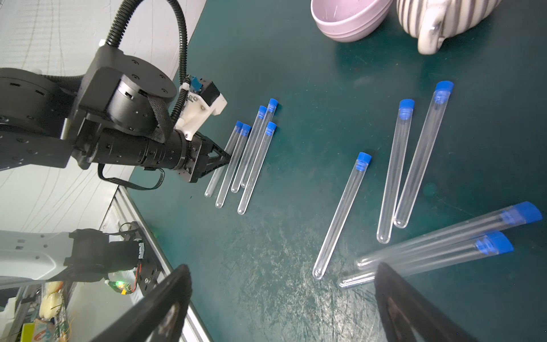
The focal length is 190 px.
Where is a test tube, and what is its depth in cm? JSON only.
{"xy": [434, 118], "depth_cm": 22.7}
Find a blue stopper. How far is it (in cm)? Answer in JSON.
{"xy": [270, 127], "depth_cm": 35.2}
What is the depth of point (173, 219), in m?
0.449
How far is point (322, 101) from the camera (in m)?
0.316
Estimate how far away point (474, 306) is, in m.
0.174
